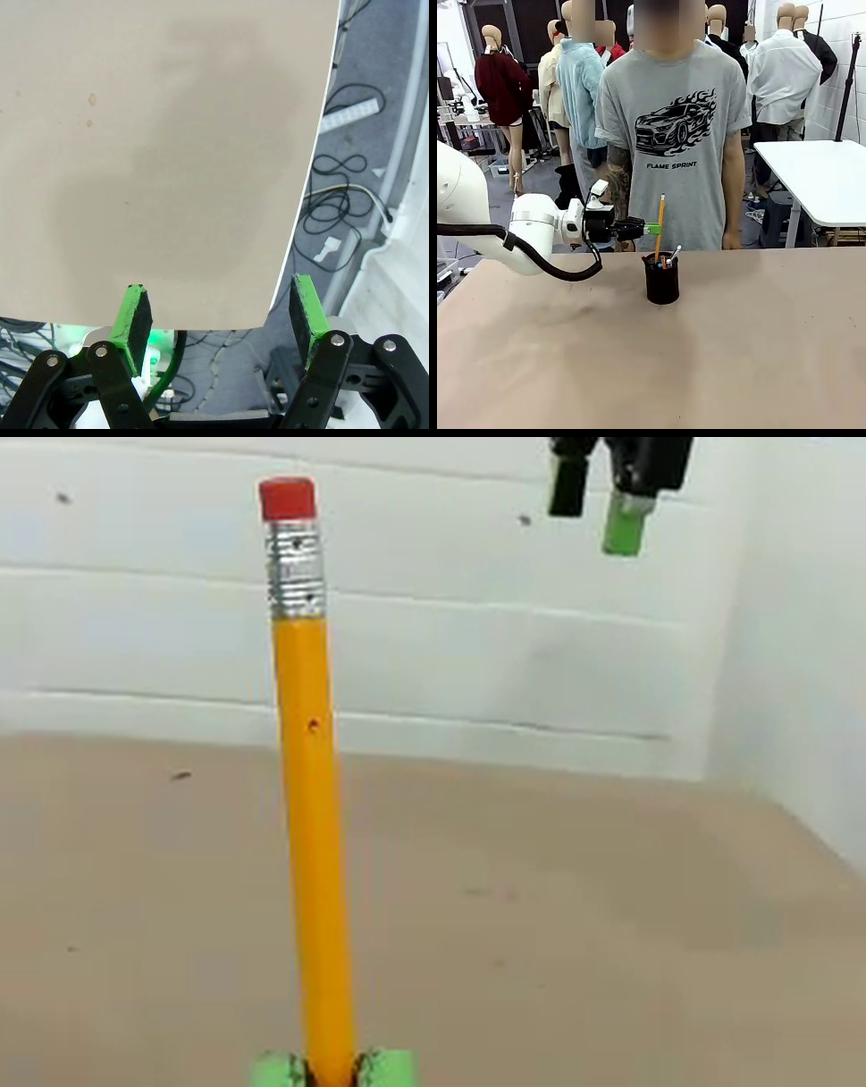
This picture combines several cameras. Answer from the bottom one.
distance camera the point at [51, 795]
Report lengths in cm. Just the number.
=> 65.4
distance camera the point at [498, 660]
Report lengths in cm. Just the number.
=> 178.5
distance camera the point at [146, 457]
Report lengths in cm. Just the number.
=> 157.6
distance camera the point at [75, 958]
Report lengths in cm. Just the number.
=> 48.3
